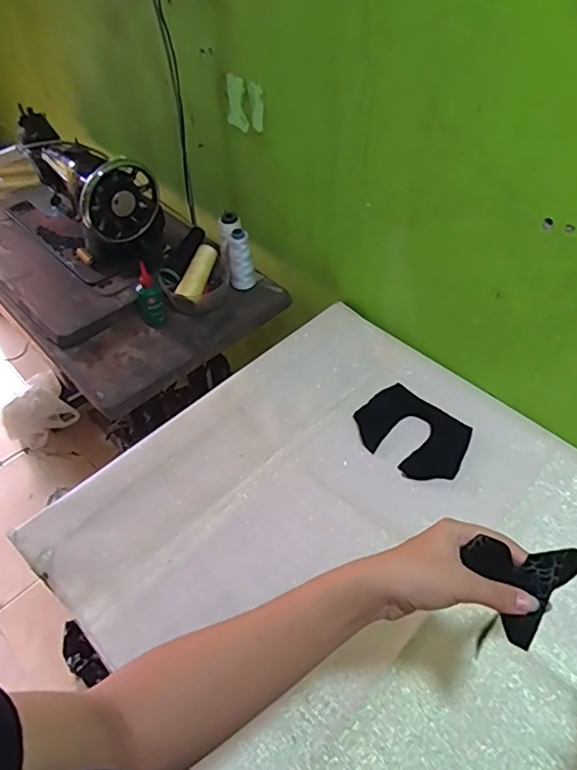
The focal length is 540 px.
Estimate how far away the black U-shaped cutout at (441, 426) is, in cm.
76.7
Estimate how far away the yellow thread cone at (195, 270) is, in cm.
94.7
